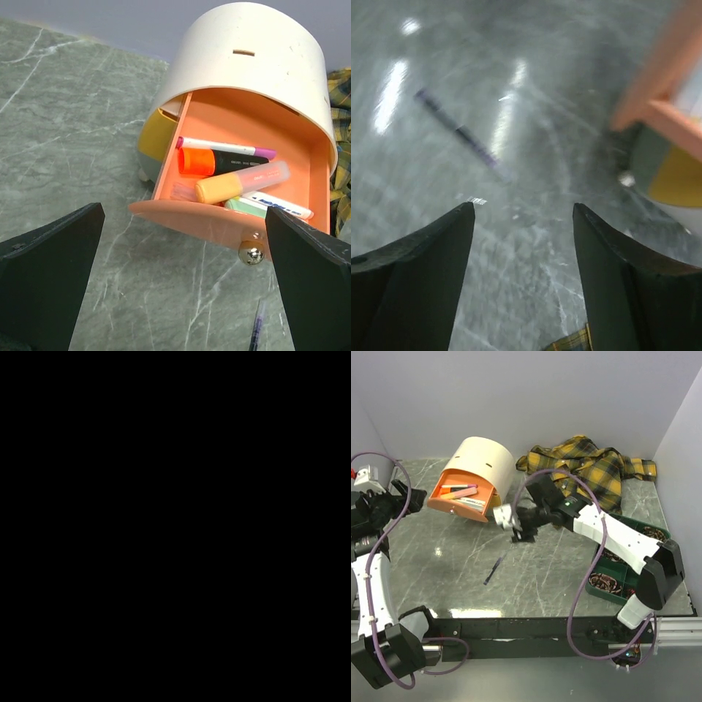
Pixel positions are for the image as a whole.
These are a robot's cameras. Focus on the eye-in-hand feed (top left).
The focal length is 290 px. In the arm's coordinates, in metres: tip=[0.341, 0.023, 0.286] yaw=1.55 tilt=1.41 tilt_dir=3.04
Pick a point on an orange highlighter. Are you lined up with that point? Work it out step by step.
Orange highlighter: pixel (196, 160)
Where the gripper would land, going straight down: (100, 284)
Error right in the picture: about 0.044 m
Error up in the picture: about 0.089 m
Picture right, in the arm's axes = (cos(yaw), sin(yaw)) = (cos(1.55), sin(1.55)) = (0.021, 1.000)
Picture up, in the arm's axes = (-sin(yaw), cos(yaw)) = (-1.000, 0.021)
Move = error right * picture right + error up * picture up = 0.044 * (0.021, 1.000) + 0.089 * (-1.000, 0.021) = (-0.088, 0.046) m
New position = tip + move = (0.341, 0.023) + (-0.088, 0.046) = (0.253, 0.069) m
Length of the move = sqrt((-0.088)^2 + 0.046^2) = 0.099 m
Lined up (within 0.02 m)? 0.099 >= 0.02, so no
